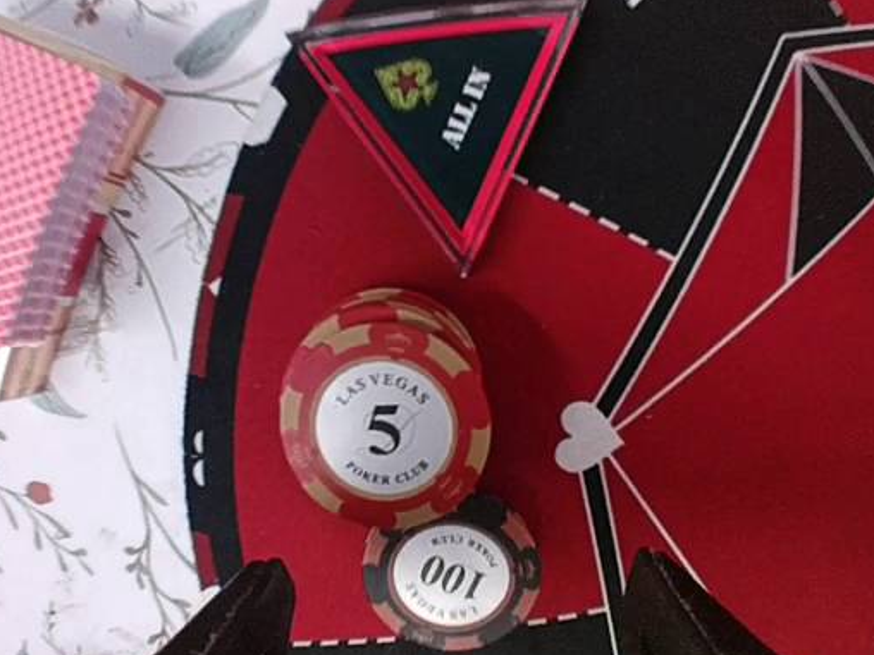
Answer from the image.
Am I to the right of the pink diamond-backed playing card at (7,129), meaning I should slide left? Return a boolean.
true

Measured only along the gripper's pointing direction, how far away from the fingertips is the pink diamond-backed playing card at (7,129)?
approximately 4.3 centimetres

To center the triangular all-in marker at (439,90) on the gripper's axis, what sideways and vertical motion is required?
left: 0.3 centimetres / up: 7.4 centimetres

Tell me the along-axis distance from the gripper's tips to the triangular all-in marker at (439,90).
approximately 7.0 centimetres

